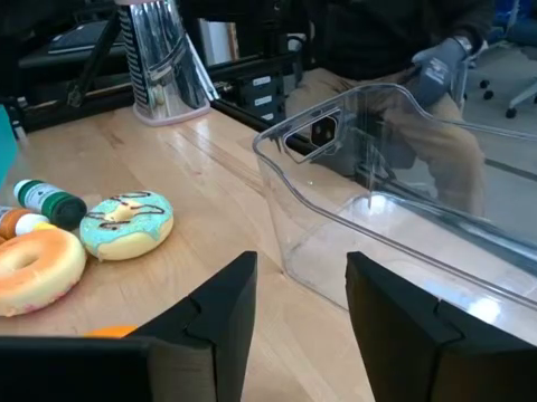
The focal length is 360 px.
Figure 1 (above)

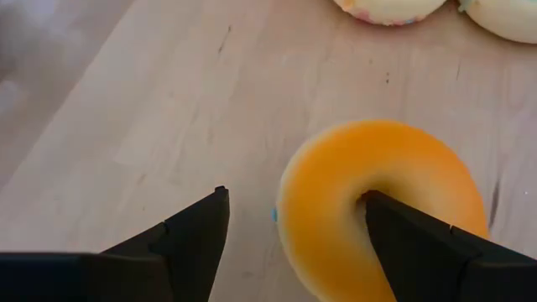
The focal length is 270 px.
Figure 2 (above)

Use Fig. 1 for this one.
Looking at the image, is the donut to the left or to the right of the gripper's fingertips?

left

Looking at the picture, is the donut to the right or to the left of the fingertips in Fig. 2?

right

